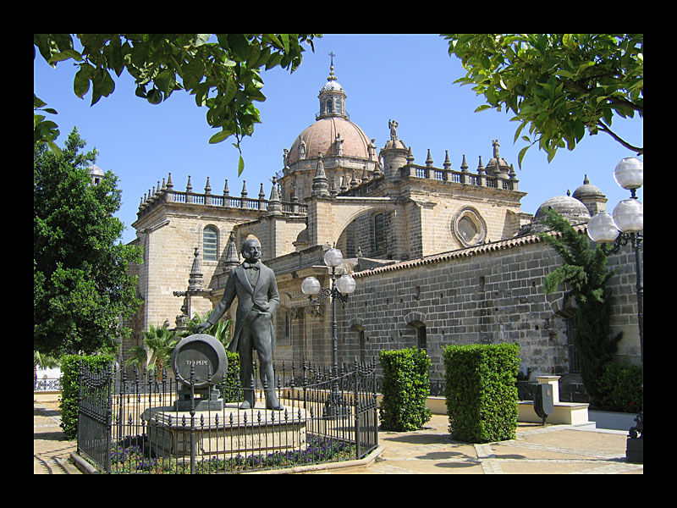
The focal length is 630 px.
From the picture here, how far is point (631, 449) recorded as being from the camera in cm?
790

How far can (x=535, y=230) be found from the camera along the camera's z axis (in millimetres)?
21203

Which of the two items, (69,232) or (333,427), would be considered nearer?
(333,427)

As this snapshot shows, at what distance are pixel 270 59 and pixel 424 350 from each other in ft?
27.9

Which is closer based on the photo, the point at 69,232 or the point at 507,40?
the point at 507,40

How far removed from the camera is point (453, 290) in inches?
704

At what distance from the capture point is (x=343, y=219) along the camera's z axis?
2747cm

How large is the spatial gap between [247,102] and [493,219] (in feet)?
91.1

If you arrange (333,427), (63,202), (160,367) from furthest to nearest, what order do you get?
(160,367) > (63,202) > (333,427)

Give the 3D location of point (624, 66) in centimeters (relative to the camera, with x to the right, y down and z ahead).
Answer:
(240, -157, 525)

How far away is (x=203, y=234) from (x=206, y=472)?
30.6 meters

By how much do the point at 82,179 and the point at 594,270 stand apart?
12914 mm

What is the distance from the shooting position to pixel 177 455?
7.70 metres

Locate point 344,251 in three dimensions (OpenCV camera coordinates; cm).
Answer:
(35, -17, 3494)

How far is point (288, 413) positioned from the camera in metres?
8.88

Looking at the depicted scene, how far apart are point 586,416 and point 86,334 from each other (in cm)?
1237

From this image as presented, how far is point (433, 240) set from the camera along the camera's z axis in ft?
93.9

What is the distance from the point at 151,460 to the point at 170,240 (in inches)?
1140

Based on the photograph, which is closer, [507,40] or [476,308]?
[507,40]

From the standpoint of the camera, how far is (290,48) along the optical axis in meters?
4.59

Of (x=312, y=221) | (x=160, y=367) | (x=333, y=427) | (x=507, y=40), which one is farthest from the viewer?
(x=312, y=221)

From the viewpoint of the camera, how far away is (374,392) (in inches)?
384

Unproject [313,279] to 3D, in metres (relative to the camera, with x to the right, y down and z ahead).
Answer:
(-0.57, 0.58, 14.15)
